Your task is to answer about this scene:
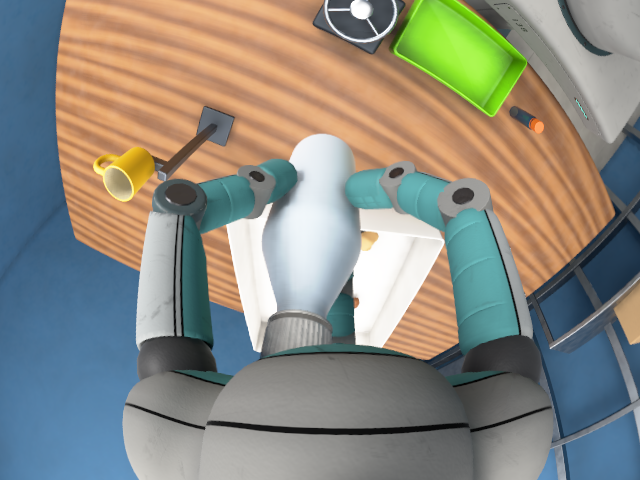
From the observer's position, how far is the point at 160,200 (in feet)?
0.28

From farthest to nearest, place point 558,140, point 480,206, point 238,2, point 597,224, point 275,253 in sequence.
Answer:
1. point 597,224
2. point 558,140
3. point 238,2
4. point 275,253
5. point 480,206

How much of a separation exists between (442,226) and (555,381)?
1.85 meters

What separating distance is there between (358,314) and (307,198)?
2.672 feet

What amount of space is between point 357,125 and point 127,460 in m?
1.73

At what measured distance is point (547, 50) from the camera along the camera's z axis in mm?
199

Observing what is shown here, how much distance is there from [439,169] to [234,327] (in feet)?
5.15

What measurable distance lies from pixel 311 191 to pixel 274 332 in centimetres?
7.5

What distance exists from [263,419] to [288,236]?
101 mm

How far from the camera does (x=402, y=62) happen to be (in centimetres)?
37.9

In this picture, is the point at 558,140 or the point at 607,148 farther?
the point at 607,148

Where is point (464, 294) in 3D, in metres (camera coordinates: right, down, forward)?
(0.042, 0.016, 0.068)

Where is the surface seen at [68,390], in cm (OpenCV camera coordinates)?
(-136.1, 81.5, 81.7)

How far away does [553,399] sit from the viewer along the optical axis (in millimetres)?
886

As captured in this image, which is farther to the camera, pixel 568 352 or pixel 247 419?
pixel 568 352

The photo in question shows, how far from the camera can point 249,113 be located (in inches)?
18.10

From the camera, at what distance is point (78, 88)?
380 mm

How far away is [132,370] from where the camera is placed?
1.12 meters

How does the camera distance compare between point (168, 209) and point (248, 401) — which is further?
point (168, 209)

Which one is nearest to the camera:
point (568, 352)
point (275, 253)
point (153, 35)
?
point (275, 253)

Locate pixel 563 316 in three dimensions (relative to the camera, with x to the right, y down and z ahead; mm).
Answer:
(1532, 481, 1139)

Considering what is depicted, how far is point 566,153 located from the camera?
0.43 meters

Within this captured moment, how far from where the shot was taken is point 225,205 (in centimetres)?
10.5
